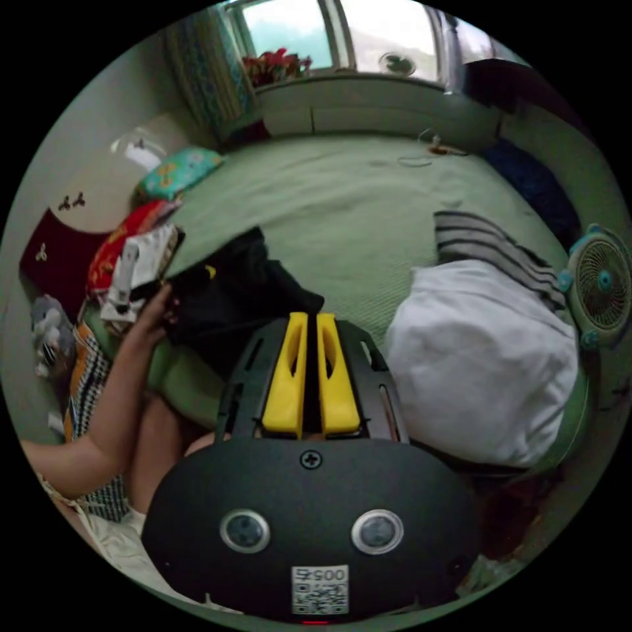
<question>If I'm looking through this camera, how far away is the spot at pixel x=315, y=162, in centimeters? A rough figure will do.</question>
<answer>63</answer>
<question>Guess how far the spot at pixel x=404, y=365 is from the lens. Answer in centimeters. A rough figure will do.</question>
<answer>17</answer>
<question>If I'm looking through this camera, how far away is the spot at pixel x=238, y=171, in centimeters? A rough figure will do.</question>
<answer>74</answer>
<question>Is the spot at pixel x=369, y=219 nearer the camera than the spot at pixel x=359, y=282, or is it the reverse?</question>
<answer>spot at pixel x=359, y=282</answer>
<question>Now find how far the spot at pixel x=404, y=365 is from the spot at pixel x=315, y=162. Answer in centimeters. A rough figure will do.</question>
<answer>88</answer>
